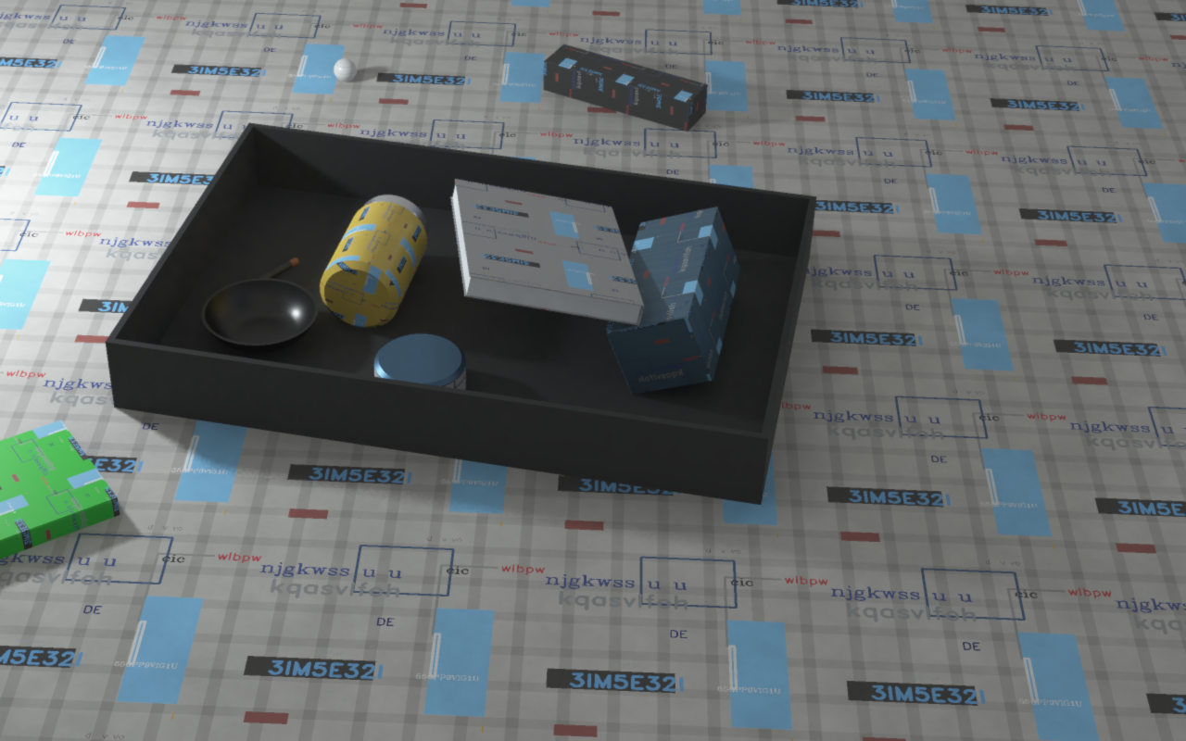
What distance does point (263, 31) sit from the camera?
2465 mm

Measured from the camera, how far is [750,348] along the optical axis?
1.976 metres

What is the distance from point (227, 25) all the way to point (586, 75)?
18.35 inches

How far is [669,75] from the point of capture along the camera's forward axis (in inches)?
91.76

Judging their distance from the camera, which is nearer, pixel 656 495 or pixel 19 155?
pixel 656 495

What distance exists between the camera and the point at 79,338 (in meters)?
1.958

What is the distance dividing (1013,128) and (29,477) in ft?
3.893

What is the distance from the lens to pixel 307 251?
6.839 ft

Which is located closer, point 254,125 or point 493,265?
point 493,265

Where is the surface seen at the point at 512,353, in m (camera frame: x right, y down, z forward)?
(-0.077, -0.016, 1.957)

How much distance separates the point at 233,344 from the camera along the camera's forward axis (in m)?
1.909

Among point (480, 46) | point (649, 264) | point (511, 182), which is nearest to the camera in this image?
point (649, 264)

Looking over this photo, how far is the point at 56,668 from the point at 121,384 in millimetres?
332

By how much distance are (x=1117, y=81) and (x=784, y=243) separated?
0.586 metres

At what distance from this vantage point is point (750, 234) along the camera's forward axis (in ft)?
6.890

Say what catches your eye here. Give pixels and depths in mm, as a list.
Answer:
- ball (345, 69): 2355 mm
- jar (375, 261): 1941 mm

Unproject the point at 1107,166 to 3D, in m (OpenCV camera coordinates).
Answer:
(0.575, -0.228, 2.278)

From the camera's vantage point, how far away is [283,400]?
1.831 metres
